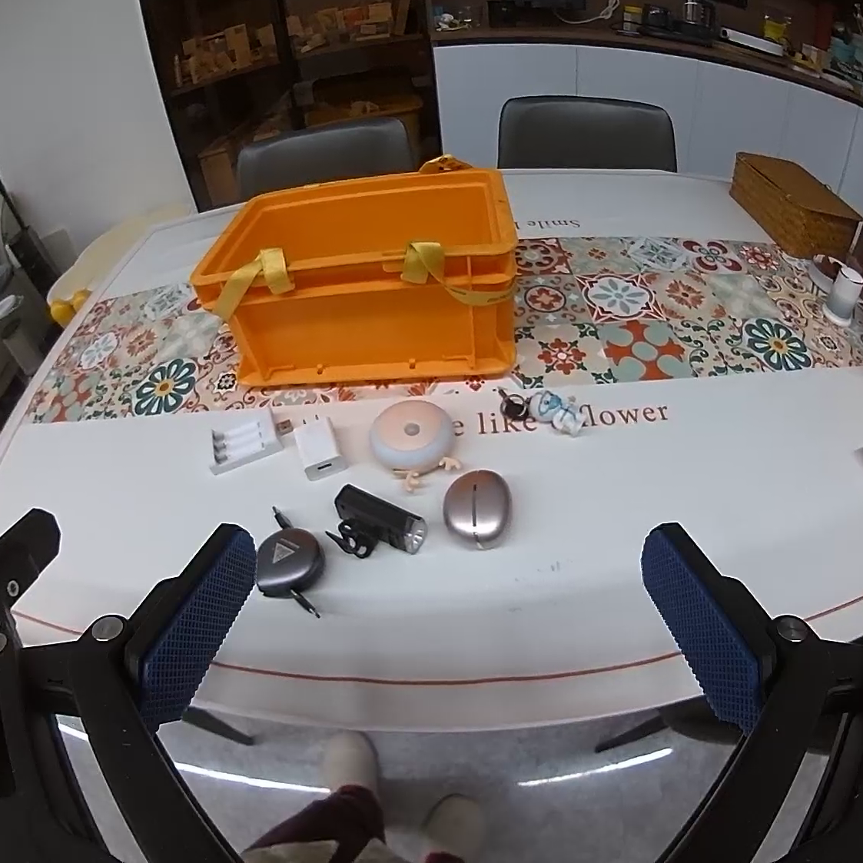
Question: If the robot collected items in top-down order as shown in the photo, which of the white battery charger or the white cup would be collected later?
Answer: the white battery charger

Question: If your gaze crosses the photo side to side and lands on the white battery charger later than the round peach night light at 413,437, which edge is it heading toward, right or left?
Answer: left

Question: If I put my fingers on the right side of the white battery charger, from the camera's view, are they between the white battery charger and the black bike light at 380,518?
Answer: yes

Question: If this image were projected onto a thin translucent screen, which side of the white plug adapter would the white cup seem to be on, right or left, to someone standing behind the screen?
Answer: left

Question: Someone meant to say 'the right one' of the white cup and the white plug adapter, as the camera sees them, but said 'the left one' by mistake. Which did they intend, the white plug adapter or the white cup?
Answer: the white cup

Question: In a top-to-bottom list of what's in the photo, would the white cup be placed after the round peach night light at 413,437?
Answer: no

